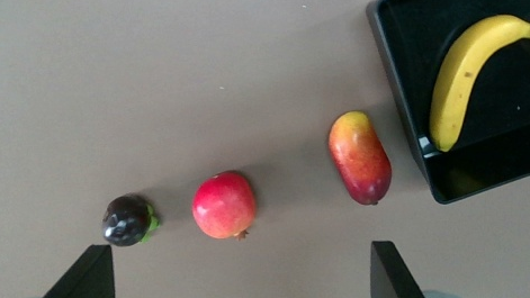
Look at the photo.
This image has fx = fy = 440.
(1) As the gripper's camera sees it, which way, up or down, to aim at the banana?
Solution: up
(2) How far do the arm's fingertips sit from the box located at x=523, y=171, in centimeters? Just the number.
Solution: 42.8
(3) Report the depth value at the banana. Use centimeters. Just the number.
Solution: 51.6
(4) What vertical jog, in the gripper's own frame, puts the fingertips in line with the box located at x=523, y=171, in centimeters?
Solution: down by 5.8
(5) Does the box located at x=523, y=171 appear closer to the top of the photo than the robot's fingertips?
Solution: yes
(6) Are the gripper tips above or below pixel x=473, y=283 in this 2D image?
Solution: above
